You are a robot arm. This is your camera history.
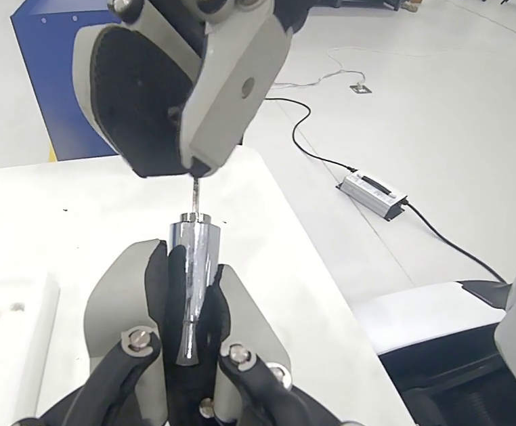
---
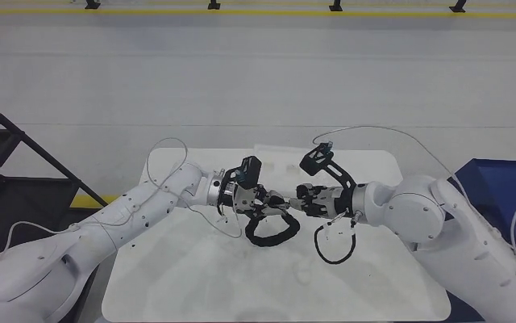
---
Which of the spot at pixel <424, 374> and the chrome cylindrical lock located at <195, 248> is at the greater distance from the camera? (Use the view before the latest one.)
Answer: the spot at pixel <424, 374>
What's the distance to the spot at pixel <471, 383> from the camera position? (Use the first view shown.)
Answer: around 27.1 inches
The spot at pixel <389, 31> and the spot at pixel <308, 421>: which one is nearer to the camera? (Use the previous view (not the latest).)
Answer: the spot at pixel <308, 421>
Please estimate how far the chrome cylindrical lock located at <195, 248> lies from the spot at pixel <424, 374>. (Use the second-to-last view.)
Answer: around 31.3 inches
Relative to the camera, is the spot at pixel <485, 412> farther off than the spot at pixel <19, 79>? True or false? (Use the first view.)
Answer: false
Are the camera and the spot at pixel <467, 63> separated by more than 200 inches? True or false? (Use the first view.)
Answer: false
